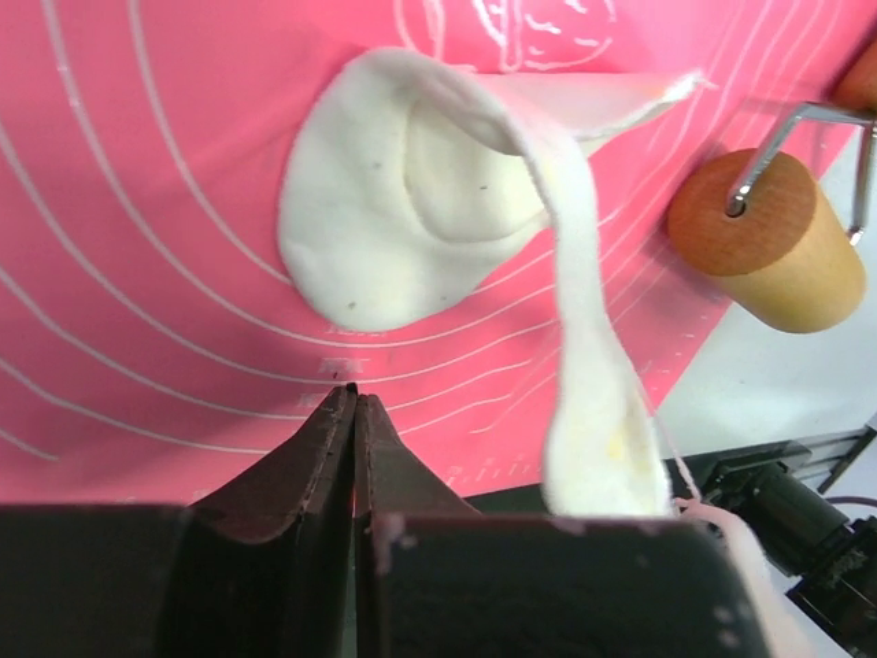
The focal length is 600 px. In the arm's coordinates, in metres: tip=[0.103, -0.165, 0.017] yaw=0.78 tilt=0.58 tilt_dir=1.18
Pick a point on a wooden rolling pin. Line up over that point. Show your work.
Wooden rolling pin: at (773, 252)
Going straight down, the gripper lands at: (334, 376)
Error right in the picture ≈ 0.122 m
Error up in the picture ≈ 0.021 m
Picture right, in the arm's axes = (cos(yaw), sin(yaw)) = (cos(0.78), sin(0.78)) = (0.711, 0.703)
Picture up, in the arm's axes = (-sin(yaw), cos(yaw)) = (-0.703, 0.711)
Move = error right × picture right + error up × picture up = 0.122 × (0.711, 0.703) + 0.021 × (-0.703, 0.711) = (0.072, 0.101) m
New position = tip + move = (0.103, -0.165) + (0.072, 0.101) = (0.175, -0.064) m
Distance to move = √(0.072² + 0.101²) = 0.124 m
Lined up before moving (within 0.02 m)? 0.124 ≥ 0.02, so no
